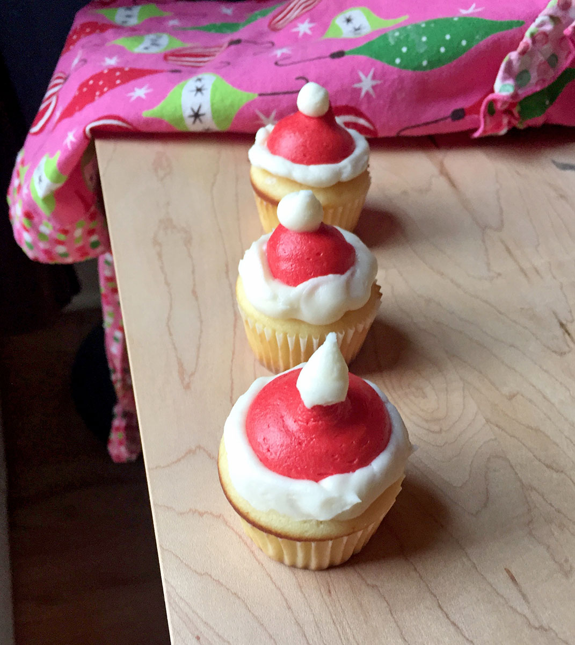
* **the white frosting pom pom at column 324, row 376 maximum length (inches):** 1
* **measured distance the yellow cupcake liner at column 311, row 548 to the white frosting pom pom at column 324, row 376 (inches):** 3
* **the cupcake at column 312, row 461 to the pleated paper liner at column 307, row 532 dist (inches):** 1
